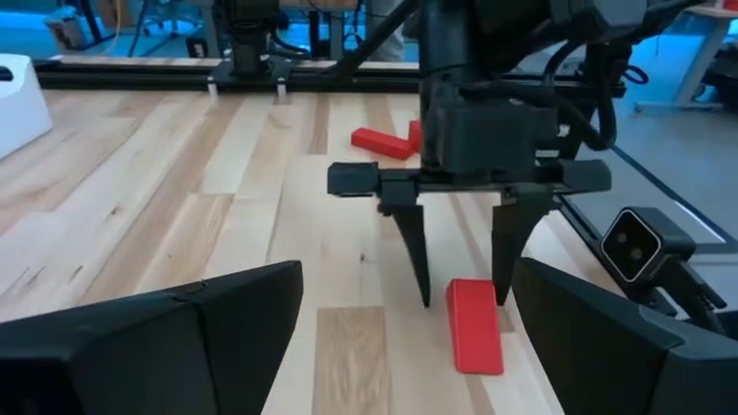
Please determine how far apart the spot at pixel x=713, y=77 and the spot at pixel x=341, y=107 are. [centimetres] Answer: 426.3 cm
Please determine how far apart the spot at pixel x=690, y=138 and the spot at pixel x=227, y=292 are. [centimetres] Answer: 355.1 cm
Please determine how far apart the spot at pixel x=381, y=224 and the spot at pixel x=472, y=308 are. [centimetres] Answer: 12.3 cm
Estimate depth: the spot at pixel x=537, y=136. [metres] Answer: 0.193 m
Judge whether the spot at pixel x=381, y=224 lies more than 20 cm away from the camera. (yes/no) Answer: Yes
